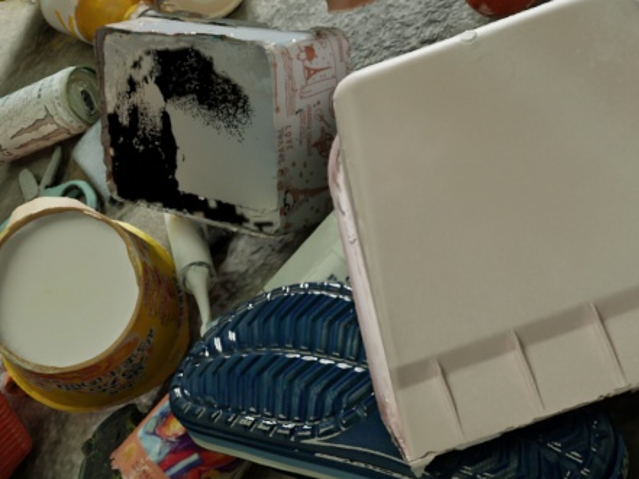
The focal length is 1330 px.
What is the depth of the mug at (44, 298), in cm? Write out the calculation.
Opposite edges: (32, 204), (42, 398)
Actual size ~ 15.1 cm
Size in the image = sqrt((42 - 32)**2 + (398 - 204)**2) = 194 px
Distance from the camera = focal length * actual size / size in the image = 1330 * 15.1 / 194 = 103.5 cm
